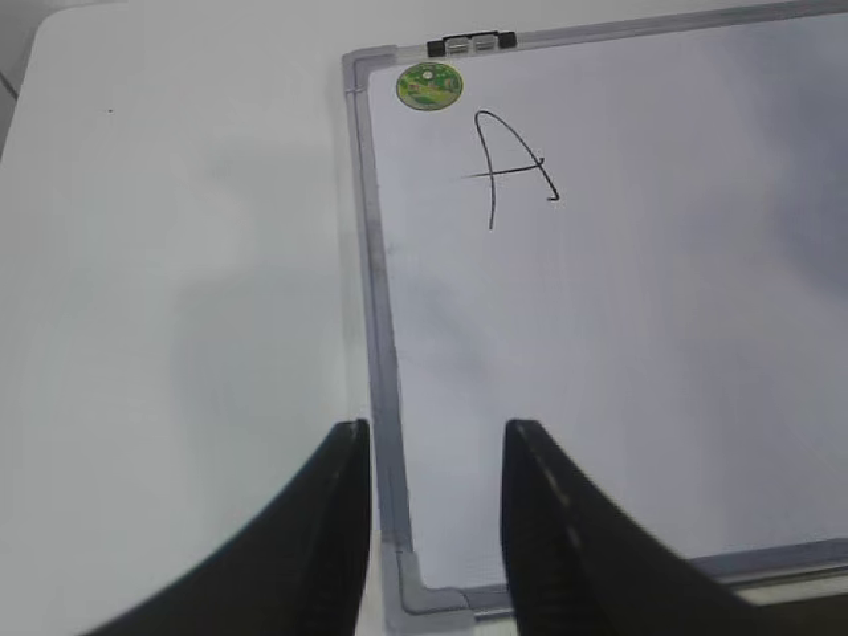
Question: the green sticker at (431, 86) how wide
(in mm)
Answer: 56 mm

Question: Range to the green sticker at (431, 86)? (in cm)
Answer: 55.4 cm

